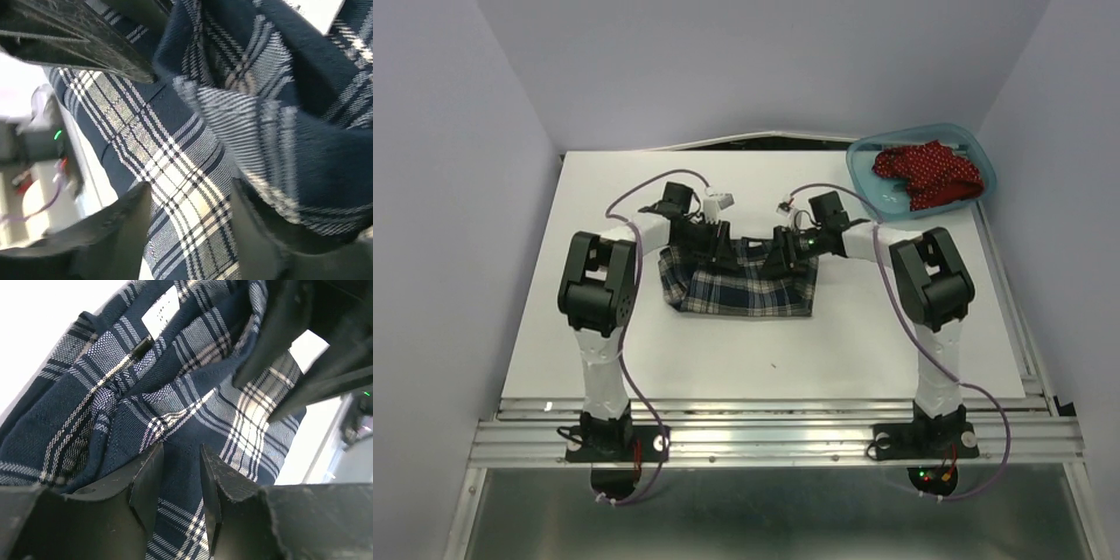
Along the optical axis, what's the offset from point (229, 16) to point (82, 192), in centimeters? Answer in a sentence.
The depth gap between point (229, 16) and the farther point (82, 192) is 32.8 cm.
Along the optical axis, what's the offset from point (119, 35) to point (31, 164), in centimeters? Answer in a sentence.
The depth gap between point (119, 35) and the farther point (31, 164) is 36.3 cm.
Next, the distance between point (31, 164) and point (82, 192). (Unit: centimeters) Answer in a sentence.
A straight line from point (31, 164) to point (82, 192) would be 11.8 cm long.
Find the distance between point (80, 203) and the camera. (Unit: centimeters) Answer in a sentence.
In camera coordinates, point (80, 203) has a depth of 47.7 cm.
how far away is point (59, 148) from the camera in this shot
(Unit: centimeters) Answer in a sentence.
The camera is separated from point (59, 148) by 52.0 cm.
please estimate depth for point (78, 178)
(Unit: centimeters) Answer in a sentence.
As far as I can tell, point (78, 178) is 46.8 cm from the camera.
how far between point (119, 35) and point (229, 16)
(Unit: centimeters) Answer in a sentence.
The straight-line distance between point (119, 35) and point (229, 16) is 5.3 cm.
